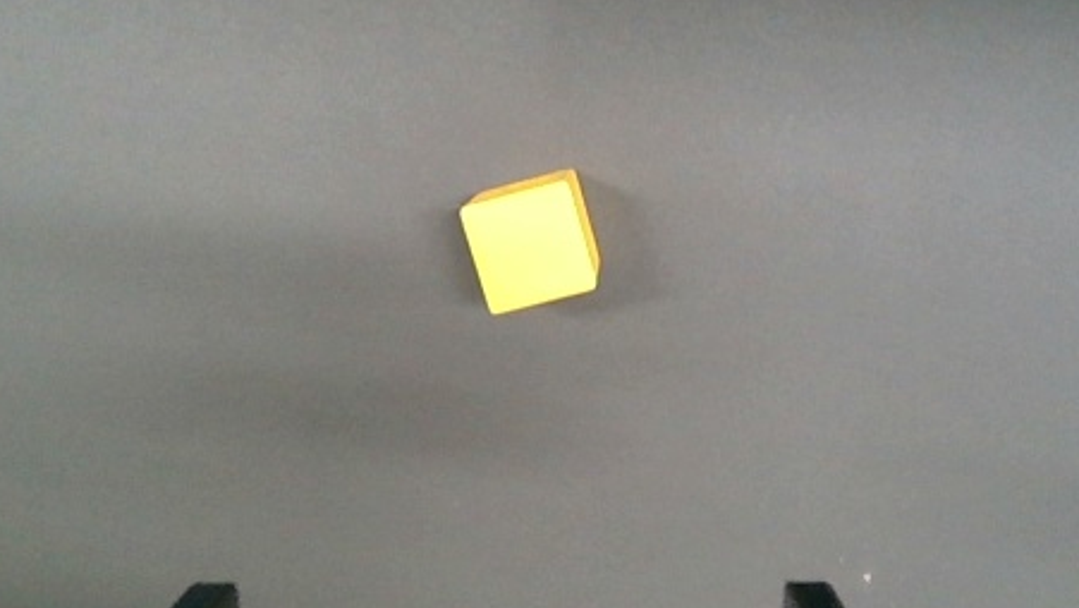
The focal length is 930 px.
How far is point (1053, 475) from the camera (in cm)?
46.3
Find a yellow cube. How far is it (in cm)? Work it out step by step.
Position in the image: (534, 250)
Opposite edges: (515, 182), (547, 300)
Size in the image = √((547 − 515)² + (300 − 182)²) = 122 px
Real size ≈ 5.3 cm
Depth = focal length × real size / size in the image = 930 × 5.3 / 122 = 40.4 cm
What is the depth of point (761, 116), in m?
0.436
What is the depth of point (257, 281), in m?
0.468
